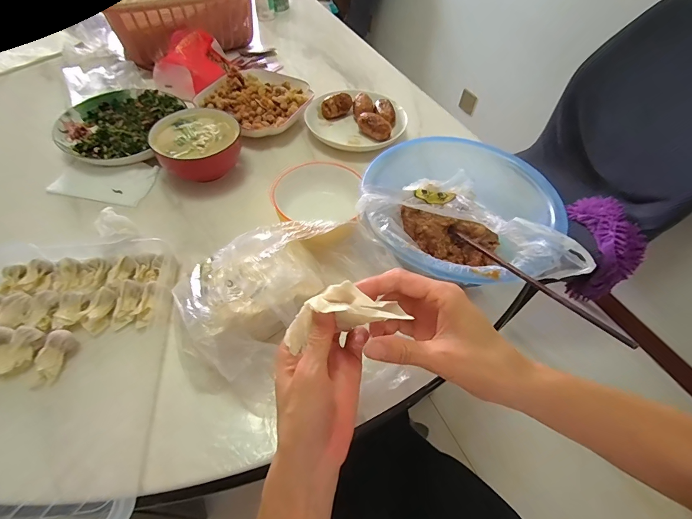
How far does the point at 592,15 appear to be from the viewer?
1064 millimetres

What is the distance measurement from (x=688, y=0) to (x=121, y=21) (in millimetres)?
1249

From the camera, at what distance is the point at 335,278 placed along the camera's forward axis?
1.488 ft

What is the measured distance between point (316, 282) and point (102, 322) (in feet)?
0.792

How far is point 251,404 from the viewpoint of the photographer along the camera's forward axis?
35.3cm

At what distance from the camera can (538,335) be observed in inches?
52.85

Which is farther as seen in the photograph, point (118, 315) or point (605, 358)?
point (605, 358)

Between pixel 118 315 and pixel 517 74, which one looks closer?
pixel 118 315

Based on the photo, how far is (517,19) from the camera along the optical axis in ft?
4.187

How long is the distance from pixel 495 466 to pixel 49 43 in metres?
1.567

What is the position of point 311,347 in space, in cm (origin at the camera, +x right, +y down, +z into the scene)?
(-2.5, 6.5, 26.2)

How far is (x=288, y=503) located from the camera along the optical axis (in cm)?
24.6

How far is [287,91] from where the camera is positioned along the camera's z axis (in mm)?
648

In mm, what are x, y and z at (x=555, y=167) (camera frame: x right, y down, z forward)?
(638, -281, 1075)

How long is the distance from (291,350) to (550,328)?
1.387 m

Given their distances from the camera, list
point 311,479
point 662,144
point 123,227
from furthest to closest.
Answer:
1. point 662,144
2. point 123,227
3. point 311,479

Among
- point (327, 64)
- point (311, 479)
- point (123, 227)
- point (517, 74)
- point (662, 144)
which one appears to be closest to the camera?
point (311, 479)

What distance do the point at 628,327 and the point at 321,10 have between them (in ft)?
4.728

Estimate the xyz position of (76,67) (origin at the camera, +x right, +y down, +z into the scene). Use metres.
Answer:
(-0.532, -0.379, 0.698)

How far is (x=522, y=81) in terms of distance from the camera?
4.485 feet

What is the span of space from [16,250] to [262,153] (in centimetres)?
35.3

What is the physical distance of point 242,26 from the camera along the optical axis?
2.525 feet

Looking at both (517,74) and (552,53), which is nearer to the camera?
(552,53)
